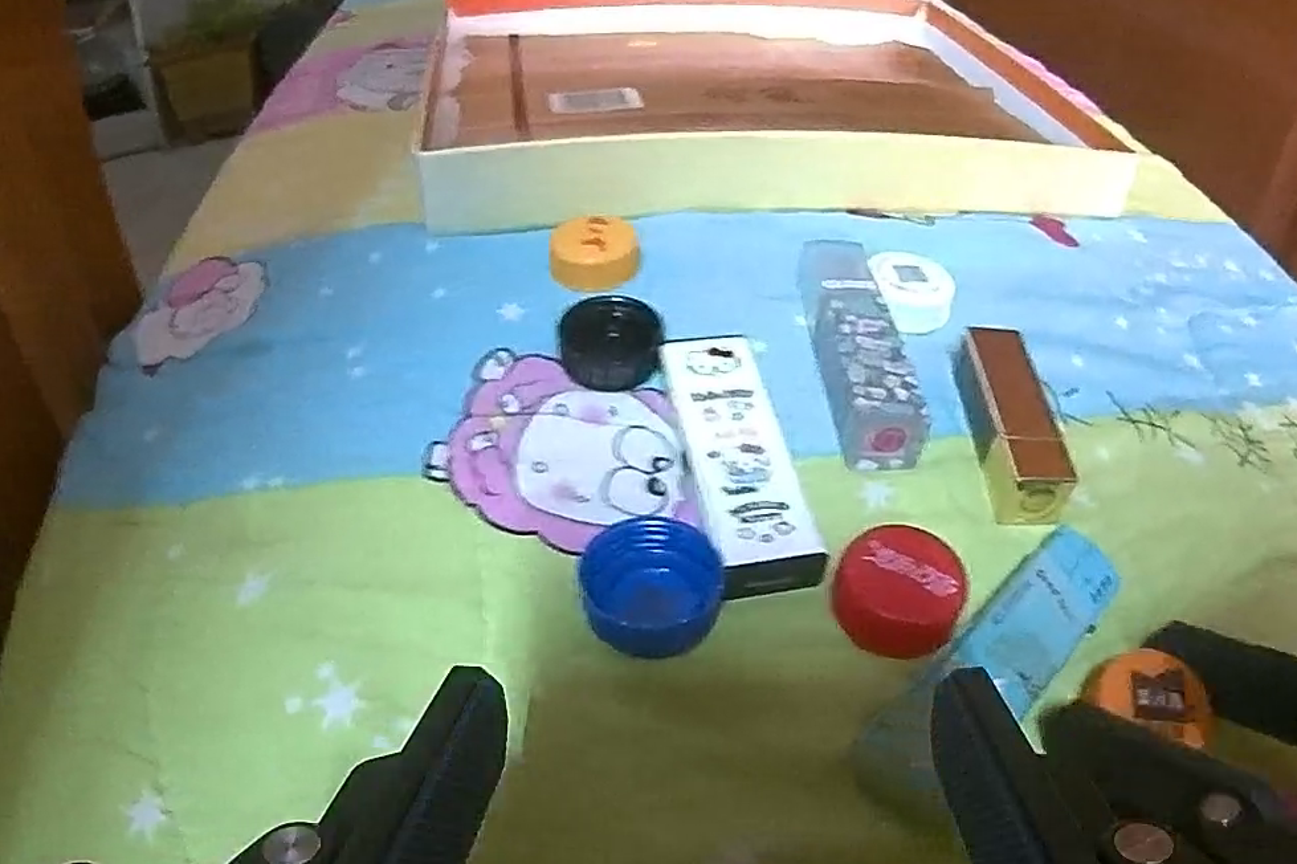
Q: A cursor meant for the red cap at (897, 598) was placed on the yellow cap at (588, 251) by mistake. Which direction, as seen in this photo, corrects it: left or right?
A: right
Q: If this photo were rotated a full 360 degrees, would the red cap at (897, 598) end up to the right or left of the blue cap at (647, 574)?
A: right
